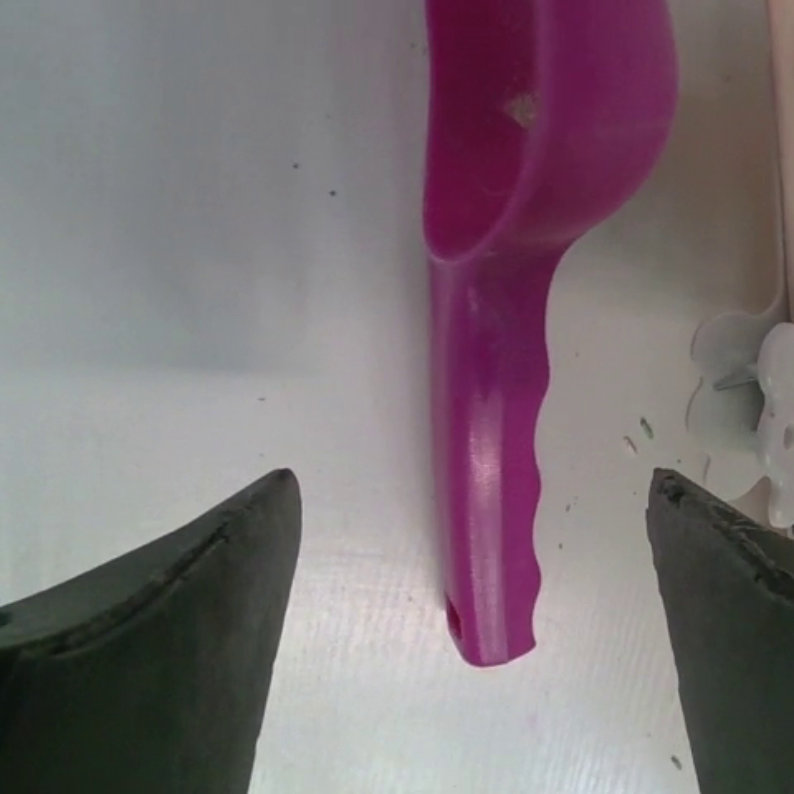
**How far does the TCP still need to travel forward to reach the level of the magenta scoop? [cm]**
2.0

